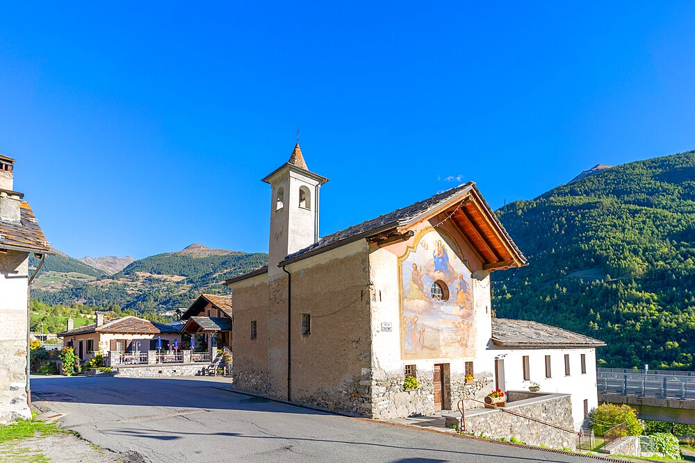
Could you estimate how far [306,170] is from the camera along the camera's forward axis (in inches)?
821

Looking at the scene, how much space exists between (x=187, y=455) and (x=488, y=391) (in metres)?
12.3

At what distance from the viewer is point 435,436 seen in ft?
38.6

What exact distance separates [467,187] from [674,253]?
2634 inches

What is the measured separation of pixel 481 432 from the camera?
1354 centimetres

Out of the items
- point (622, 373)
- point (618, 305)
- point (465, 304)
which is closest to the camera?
point (465, 304)

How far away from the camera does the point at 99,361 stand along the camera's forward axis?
115 ft

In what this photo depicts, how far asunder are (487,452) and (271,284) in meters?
12.0

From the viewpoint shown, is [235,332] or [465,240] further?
[235,332]

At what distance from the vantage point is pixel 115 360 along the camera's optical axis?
34.2 metres

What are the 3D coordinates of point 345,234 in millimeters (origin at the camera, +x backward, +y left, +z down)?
(-19062, 69, 110)

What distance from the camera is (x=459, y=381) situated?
1719 centimetres

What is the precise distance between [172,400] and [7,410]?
22.0 ft

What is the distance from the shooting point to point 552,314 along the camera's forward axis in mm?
64438

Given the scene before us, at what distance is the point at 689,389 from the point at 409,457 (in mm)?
24162

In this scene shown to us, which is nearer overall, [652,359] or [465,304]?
[465,304]

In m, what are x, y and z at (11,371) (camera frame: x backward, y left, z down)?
(-12.45, 8.69, 3.61)

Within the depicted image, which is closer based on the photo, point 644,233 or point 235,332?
point 235,332

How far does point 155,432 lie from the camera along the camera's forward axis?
12.0 metres

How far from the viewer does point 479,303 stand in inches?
740

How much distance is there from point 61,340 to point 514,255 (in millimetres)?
59028

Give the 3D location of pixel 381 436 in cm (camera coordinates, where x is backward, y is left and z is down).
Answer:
(-1161, -83, 495)

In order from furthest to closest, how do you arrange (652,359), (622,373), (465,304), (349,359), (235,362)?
(652,359) → (622,373) → (235,362) → (465,304) → (349,359)
